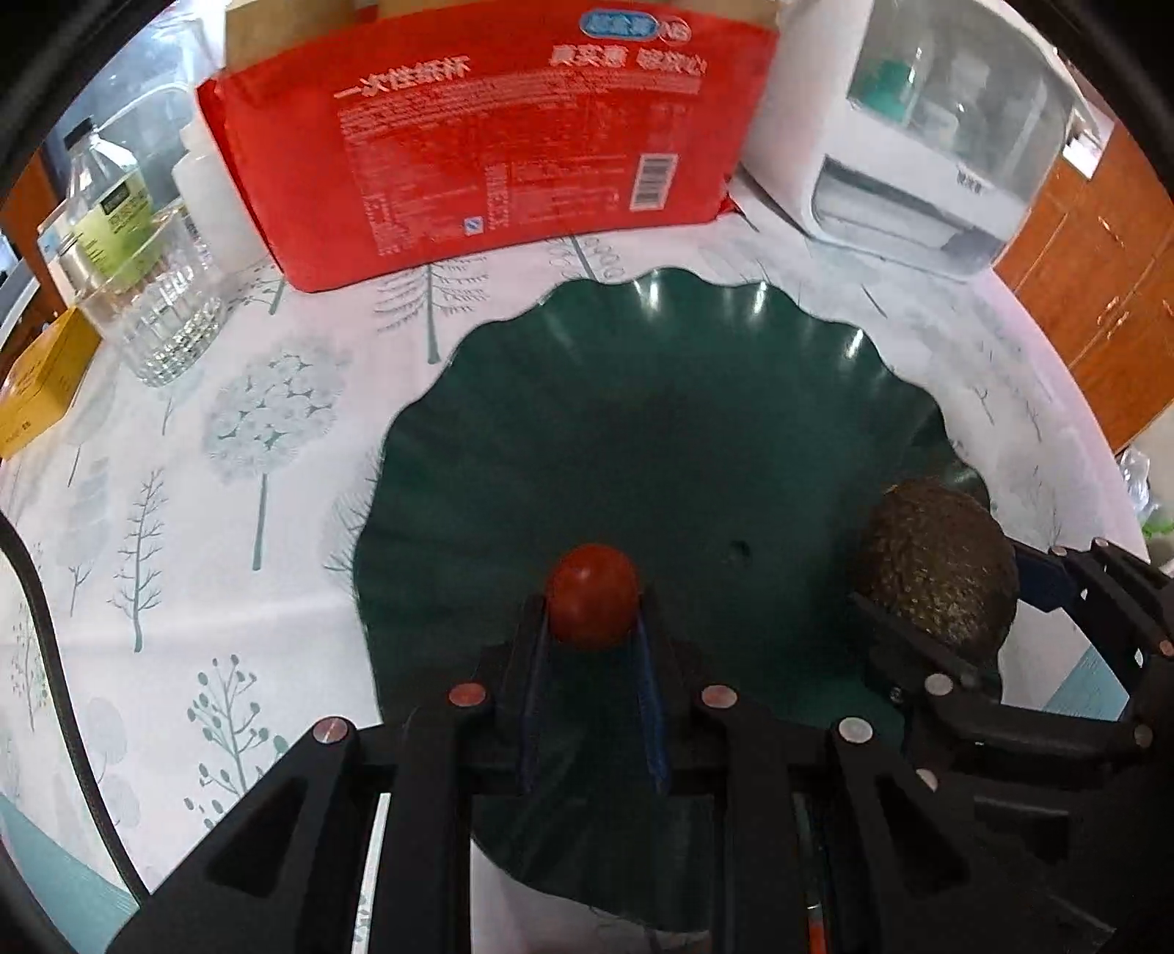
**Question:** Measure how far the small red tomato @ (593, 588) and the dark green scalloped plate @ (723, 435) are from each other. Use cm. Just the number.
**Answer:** 8.9

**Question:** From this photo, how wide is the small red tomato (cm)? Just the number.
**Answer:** 2.3

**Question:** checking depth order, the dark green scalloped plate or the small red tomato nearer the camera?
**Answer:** small red tomato

